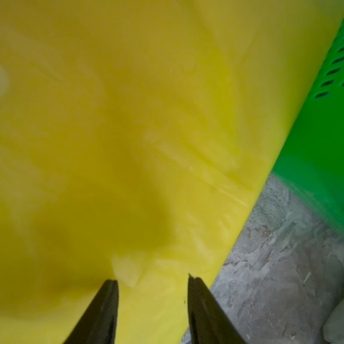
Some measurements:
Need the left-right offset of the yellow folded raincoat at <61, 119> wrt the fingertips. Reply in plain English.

Estimate: 0.041 m left.

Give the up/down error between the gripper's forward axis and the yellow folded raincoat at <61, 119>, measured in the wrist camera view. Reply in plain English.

Approximately 0.070 m up.

